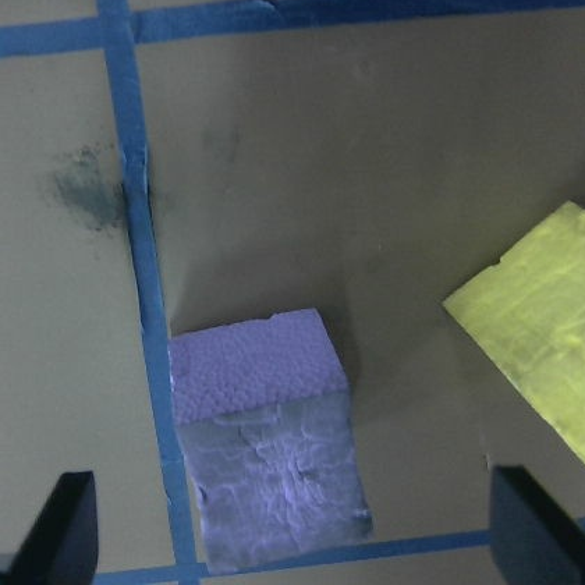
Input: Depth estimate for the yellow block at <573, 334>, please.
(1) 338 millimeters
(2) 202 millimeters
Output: (2)
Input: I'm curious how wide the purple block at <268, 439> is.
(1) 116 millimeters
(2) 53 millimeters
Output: (2)
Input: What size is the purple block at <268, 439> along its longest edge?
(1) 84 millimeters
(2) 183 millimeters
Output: (1)
